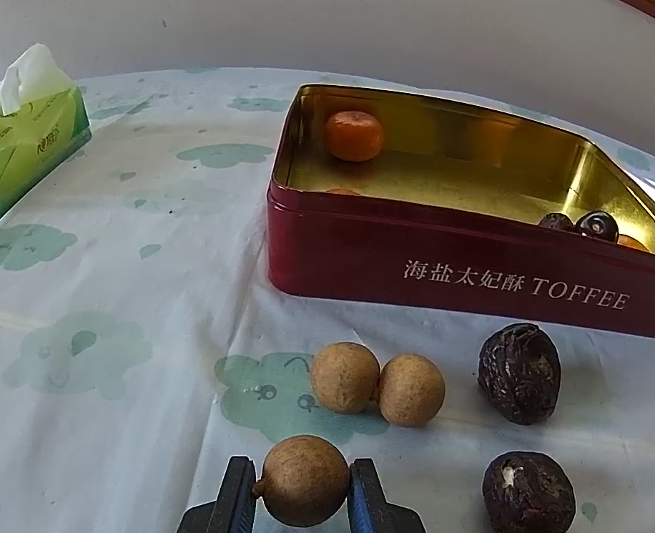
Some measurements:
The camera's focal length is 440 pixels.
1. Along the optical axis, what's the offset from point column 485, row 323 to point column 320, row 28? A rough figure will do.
Roughly 40 centimeters.
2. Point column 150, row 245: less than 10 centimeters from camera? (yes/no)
no
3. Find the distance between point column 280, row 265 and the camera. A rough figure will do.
Looks like 19 centimeters.
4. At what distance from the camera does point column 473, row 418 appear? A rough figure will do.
Looks like 15 centimeters.
